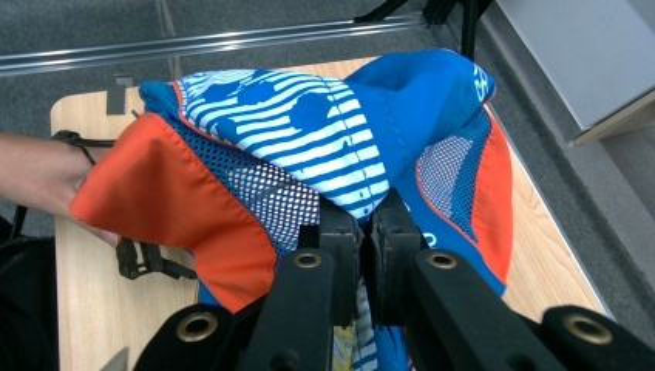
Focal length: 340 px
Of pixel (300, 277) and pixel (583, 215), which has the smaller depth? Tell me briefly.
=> I'd say pixel (300, 277).
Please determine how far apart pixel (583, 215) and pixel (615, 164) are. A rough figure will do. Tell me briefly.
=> Around 317 mm.
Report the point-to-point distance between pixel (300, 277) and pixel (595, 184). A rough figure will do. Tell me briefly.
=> Best guess: 1618 mm.
